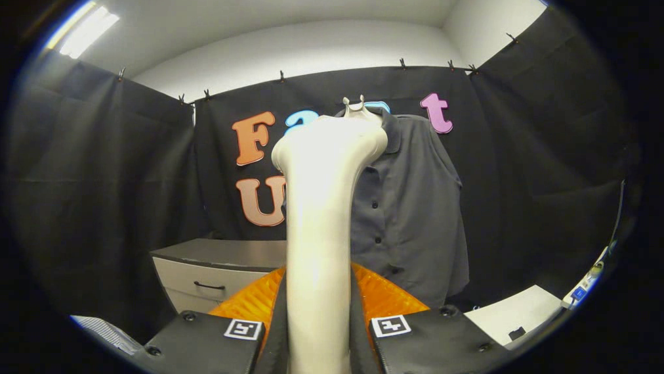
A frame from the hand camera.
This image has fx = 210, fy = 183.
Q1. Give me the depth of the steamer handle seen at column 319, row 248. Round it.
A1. 11 cm

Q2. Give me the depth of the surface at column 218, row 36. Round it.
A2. 154 cm

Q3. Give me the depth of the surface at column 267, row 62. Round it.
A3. 156 cm

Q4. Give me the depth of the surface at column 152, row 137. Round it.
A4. 83 cm

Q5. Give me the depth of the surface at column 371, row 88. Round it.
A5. 119 cm

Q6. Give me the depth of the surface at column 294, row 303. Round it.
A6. 9 cm

